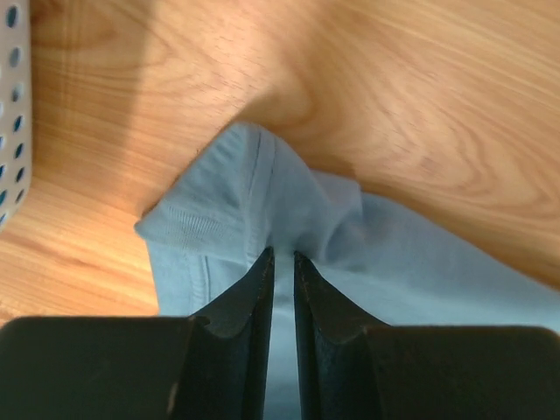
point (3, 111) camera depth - 3.8 inches
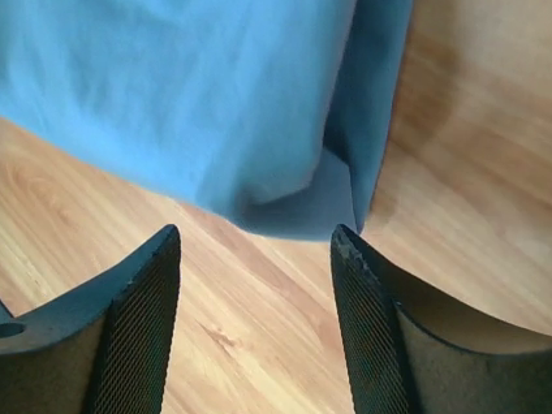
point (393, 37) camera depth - 5.9 inches
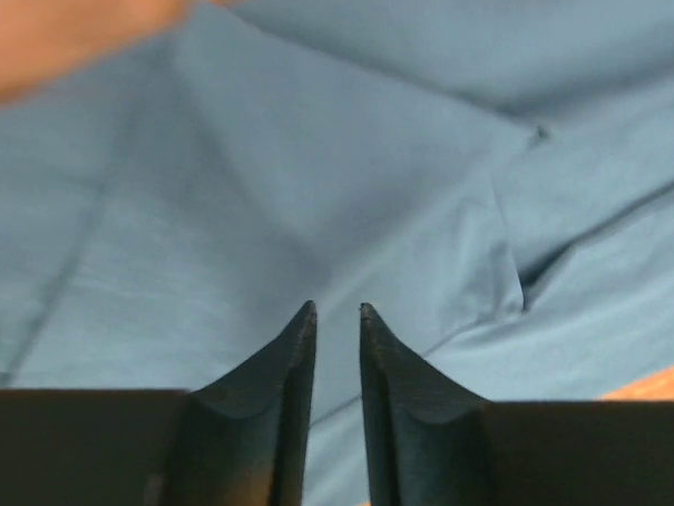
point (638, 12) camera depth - 6.4 inches
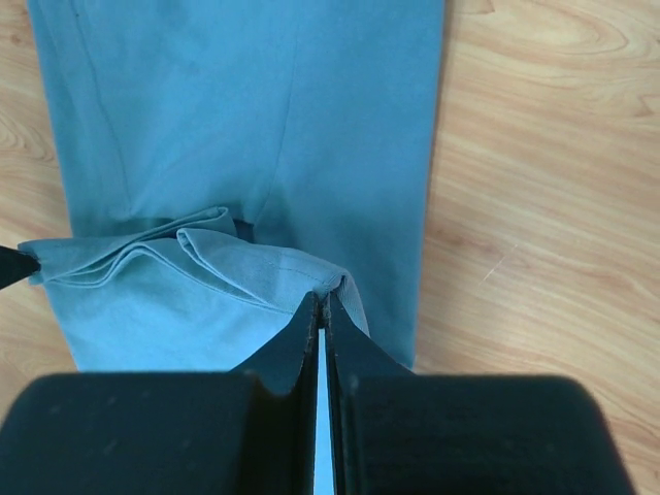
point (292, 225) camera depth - 9.8 inches
